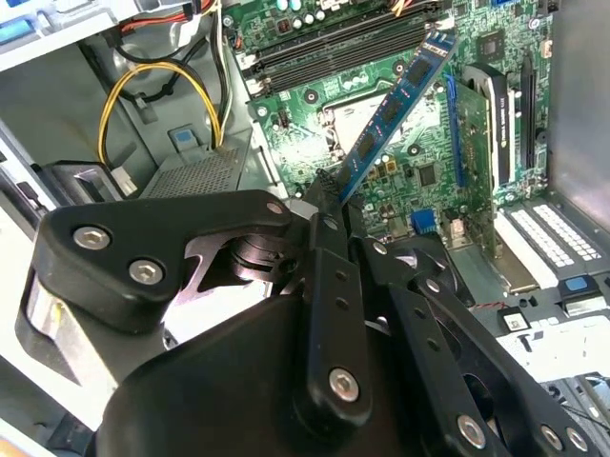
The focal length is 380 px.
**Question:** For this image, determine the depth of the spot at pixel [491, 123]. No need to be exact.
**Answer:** 26 cm

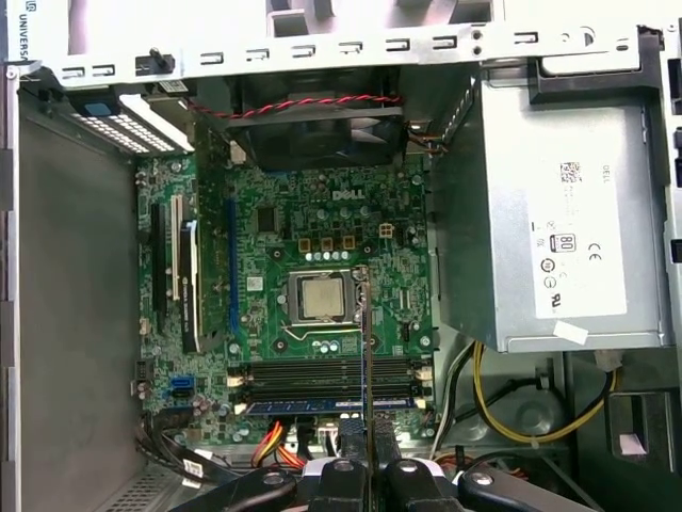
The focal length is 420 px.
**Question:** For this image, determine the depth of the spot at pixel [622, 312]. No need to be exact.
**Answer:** 20 cm

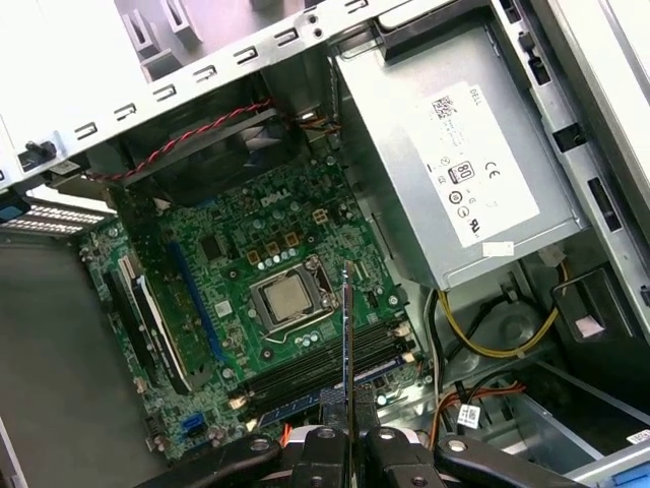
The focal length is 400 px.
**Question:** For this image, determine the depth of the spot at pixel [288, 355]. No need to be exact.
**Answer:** 35 cm

